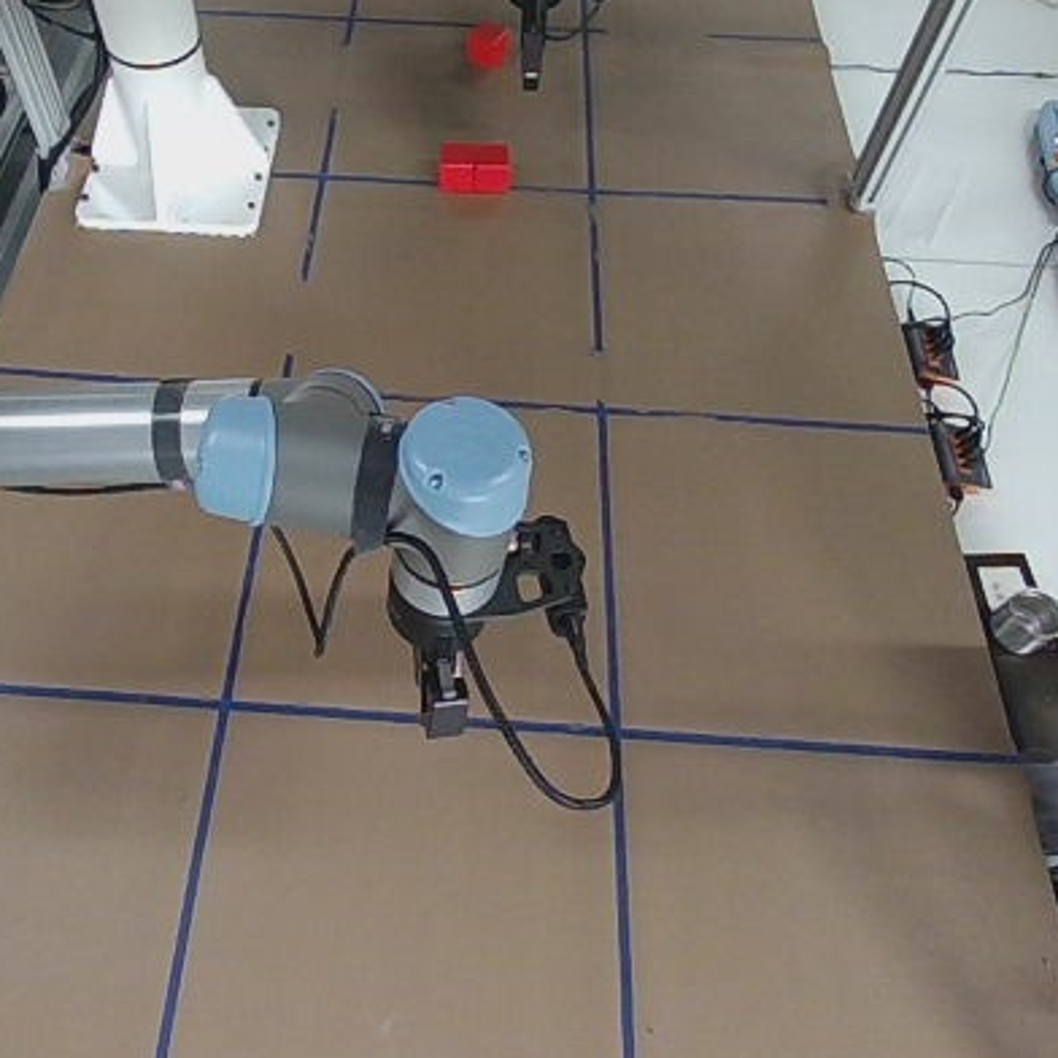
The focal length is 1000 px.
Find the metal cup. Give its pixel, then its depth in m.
(1024, 624), 1.085 m
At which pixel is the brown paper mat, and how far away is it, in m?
(184, 811), 0.965 m
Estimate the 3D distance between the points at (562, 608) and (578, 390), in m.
0.607
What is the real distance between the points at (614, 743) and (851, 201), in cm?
88.7
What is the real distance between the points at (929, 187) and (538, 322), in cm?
78.1
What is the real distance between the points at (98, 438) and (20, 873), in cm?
48.8
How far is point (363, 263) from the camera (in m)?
1.384
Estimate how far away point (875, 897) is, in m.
0.916
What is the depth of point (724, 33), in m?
1.697
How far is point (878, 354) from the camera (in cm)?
128.9
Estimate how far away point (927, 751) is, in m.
0.995
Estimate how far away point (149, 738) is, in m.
1.003
